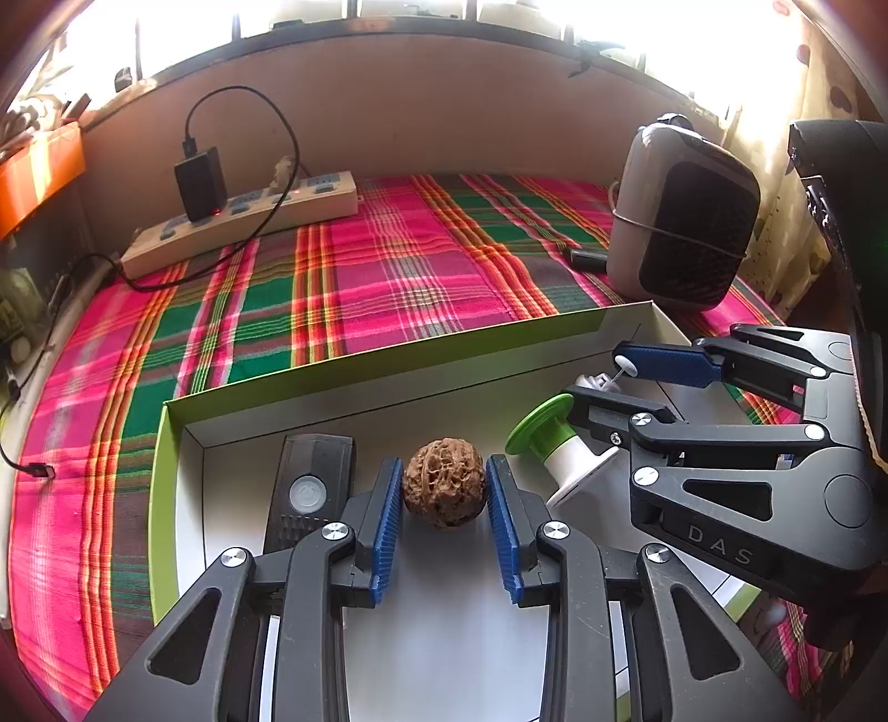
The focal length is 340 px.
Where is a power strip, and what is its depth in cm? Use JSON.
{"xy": [245, 222], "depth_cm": 24.3}
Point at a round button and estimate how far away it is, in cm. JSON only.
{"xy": [311, 489], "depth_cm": 9.9}
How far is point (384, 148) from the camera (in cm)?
33.8
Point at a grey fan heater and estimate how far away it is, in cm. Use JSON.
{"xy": [683, 217], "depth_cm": 15.7}
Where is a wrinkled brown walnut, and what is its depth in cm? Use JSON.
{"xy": [444, 482], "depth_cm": 10.0}
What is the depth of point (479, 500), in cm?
10.3
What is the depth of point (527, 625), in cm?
9.2
